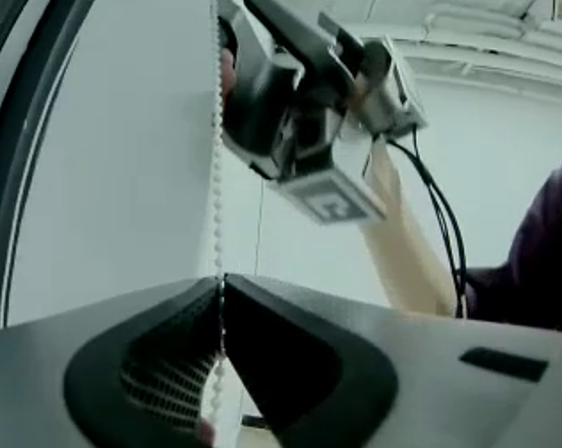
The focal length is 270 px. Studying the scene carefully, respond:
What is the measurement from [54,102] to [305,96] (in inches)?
12.40

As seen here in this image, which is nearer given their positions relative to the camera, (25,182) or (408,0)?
(25,182)

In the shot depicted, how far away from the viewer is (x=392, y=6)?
1.504 m

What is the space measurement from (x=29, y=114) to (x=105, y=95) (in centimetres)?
9.9

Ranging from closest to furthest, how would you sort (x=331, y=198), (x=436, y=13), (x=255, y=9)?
(x=255, y=9) → (x=331, y=198) → (x=436, y=13)

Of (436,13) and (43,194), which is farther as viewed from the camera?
(436,13)

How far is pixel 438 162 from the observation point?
1.858 m

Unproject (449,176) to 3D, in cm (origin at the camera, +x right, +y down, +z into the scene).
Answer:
(122.8, -28.0, 186.1)

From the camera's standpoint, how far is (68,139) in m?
0.244

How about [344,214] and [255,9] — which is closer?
[255,9]

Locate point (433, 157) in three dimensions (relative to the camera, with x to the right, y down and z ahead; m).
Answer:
(1.117, -0.426, 1.857)

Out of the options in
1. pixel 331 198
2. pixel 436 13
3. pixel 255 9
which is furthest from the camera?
pixel 436 13

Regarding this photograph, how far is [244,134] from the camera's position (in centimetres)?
20.7

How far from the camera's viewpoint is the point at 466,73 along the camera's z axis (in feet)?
5.857

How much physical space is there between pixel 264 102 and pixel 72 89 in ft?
0.859

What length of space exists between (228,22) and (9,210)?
31.4 cm

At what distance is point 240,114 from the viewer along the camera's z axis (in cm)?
20.4

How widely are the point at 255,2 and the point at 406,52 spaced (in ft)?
6.156

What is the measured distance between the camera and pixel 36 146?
232mm

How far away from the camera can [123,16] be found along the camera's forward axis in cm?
25.1

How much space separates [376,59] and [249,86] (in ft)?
0.349

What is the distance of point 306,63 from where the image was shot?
0.564ft

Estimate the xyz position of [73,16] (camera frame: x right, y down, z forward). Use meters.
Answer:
(-0.279, -0.272, 0.222)
